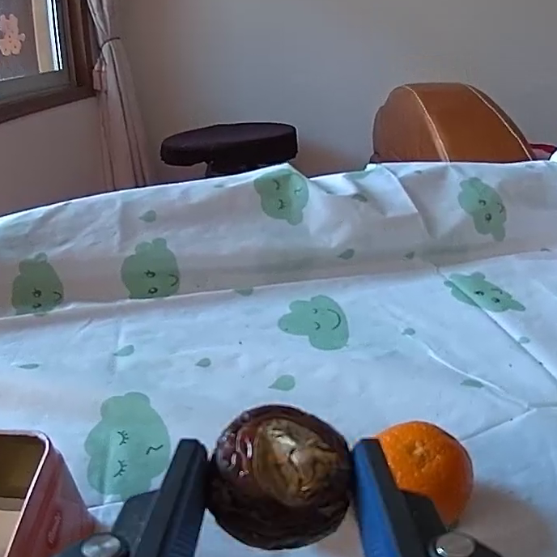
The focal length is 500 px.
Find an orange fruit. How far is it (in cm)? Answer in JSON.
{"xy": [429, 462], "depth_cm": 16.7}
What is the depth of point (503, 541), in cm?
16.6
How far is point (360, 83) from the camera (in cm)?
217.2
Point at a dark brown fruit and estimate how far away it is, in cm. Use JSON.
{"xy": [281, 474], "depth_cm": 10.8}
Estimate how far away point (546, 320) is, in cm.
30.0
